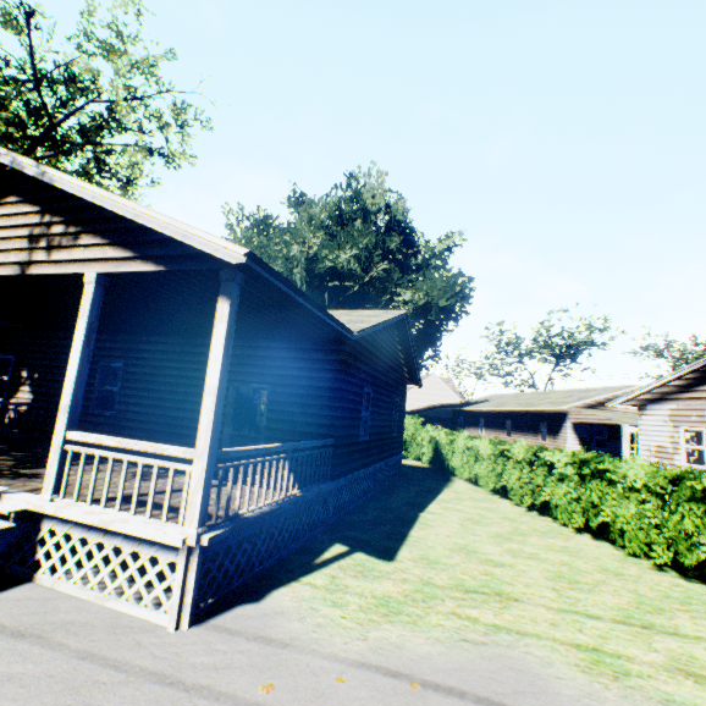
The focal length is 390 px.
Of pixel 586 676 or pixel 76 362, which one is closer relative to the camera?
pixel 586 676

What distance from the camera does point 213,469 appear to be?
196 inches

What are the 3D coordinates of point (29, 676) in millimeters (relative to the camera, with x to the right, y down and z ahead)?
(-3063, 3055, 3631)

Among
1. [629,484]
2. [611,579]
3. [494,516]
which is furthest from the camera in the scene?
[494,516]

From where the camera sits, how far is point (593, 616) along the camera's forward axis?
6.25 metres

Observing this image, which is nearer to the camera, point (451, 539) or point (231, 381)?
point (451, 539)

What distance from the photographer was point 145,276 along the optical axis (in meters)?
5.90

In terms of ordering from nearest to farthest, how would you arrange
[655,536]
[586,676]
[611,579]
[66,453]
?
[586,676], [66,453], [611,579], [655,536]

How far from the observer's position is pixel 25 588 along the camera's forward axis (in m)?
5.15

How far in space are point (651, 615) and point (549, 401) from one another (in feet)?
86.5

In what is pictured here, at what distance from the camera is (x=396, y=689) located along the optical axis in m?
4.06

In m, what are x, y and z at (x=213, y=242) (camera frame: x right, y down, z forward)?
(-1.70, -1.34, 4.66)

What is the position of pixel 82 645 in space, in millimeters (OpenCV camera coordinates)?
(-2921, 3148, 4148)

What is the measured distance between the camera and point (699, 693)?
15.1 ft

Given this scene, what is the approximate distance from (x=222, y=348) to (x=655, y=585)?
30.7 feet

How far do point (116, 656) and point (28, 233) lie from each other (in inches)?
261

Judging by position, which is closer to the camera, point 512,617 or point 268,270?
point 268,270

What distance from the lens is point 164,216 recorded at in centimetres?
494

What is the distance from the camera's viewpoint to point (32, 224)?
6.61m

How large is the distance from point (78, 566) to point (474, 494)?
1392 centimetres

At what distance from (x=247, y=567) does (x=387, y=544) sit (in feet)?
11.9

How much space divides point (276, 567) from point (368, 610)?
190 centimetres

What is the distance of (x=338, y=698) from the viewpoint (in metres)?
3.84
